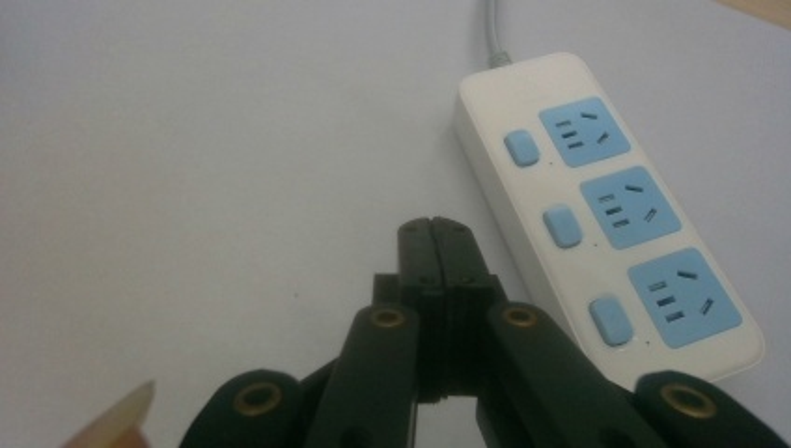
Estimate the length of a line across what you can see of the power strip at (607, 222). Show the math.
Real size ~ 7.6 cm
Opposite edges: (523, 278), (665, 185)
Apparent size = sqrt((665 - 523)**2 + (278 - 185)**2) = 170 px
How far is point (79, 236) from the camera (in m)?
0.206
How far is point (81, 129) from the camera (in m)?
0.232
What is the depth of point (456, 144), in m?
0.225
